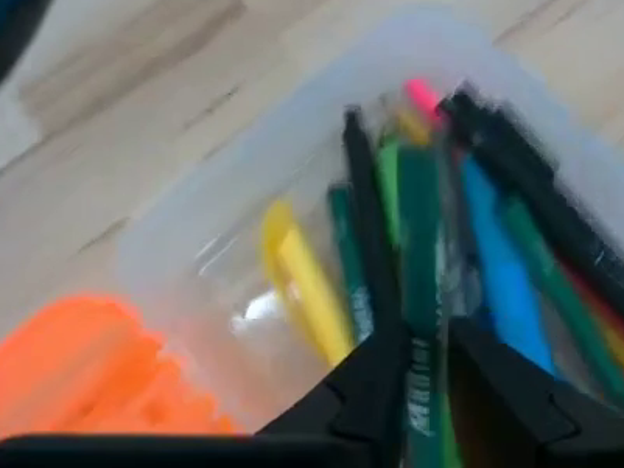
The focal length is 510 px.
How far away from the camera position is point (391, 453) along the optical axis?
64 millimetres

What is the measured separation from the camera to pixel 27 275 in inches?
7.63

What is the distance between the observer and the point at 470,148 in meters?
0.15

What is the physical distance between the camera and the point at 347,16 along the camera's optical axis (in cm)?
20.2

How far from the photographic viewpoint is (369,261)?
161 mm

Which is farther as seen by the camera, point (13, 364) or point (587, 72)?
point (587, 72)

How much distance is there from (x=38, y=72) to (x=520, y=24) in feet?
0.62

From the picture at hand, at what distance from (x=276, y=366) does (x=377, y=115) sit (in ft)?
0.31

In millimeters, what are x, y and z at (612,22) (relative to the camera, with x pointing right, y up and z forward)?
(120, 85, 189)

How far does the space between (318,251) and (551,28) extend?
0.13 m

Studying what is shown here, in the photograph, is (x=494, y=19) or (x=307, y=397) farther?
(x=494, y=19)

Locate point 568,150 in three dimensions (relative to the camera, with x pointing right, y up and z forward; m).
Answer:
(0.097, 0.032, 0.180)

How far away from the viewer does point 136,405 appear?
171mm

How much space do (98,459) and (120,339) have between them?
0.13 metres

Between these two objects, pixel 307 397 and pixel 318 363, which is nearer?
pixel 307 397

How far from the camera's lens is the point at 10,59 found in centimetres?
21.4

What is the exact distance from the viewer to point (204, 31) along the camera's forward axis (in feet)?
0.68
